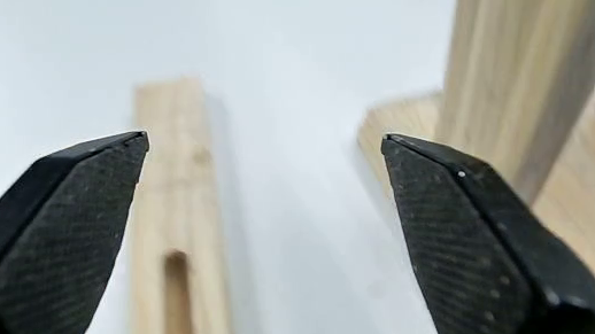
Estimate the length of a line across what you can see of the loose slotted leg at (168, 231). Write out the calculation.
Real size: about 3.5 cm
Edges: (132, 231), (219, 231)
Size in the image = 219 - 132 = 87 px
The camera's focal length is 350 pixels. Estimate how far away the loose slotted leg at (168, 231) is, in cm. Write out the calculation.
Distance from the camera = focal length * real size / size in the image = 350 * 3.5 / 87 = 14.1 cm
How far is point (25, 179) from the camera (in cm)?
6.4
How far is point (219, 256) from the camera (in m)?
0.138
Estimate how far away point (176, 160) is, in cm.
16.2
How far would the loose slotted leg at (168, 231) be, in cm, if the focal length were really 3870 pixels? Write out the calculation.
Distance from the camera = focal length * real size / size in the image = 3870 * 3.5 / 87 = 155.7 cm
